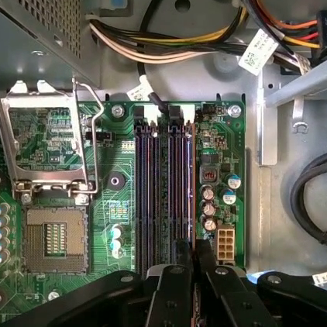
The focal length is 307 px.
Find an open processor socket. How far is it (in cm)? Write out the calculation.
Pixel: (56, 235)
Edge pixels: (55, 208), (55, 271)
Apparent size = 271 - 208 = 63 px
Actual size ≈ 4.0 cm
Depth = focal length × actual size / apparent size = 307 × 4.0 / 63 = 19.5 cm
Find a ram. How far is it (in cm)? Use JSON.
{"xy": [192, 189], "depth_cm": 18.2}
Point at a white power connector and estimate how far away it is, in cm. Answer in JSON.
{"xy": [225, 242], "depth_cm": 18.0}
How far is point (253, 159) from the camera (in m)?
0.199
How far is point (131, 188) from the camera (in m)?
0.192
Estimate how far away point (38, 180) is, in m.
0.186
